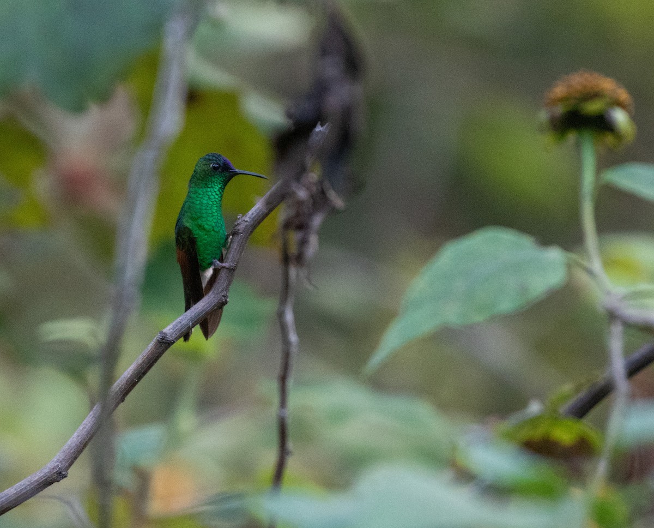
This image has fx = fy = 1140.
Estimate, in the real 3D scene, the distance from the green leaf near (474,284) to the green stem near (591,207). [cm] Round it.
I get 12 centimeters.
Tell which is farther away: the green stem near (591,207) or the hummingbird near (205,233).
The green stem, it's more distant.
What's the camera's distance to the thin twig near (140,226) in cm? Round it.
Close to 55 centimeters.
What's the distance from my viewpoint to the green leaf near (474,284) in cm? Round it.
58 centimeters from the camera.
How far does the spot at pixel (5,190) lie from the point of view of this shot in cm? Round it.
Around 85 centimeters.
